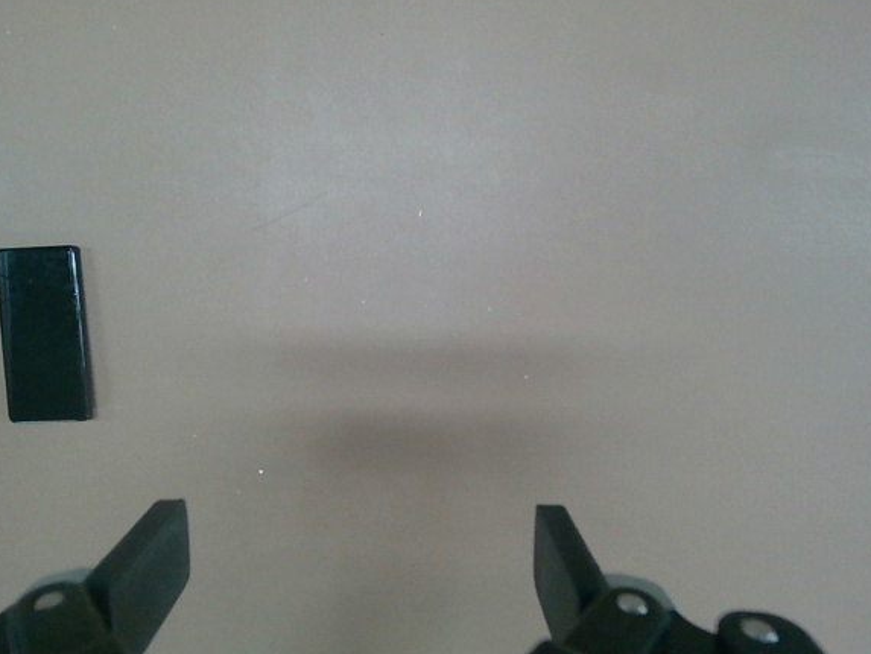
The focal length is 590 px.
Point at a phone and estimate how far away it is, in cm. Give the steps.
Pixel: (40, 279)
Edges: (36, 248), (51, 418)
Size in the image = √((51 − 36)² + (418 − 248)²) = 171 px
Actual size ≈ 15.3 cm
Distance = focal length × actual size / size in the image = 590 × 15.3 / 171 = 52.8 cm
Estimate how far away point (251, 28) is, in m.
0.502
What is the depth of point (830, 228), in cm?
52.9
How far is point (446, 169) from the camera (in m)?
0.518
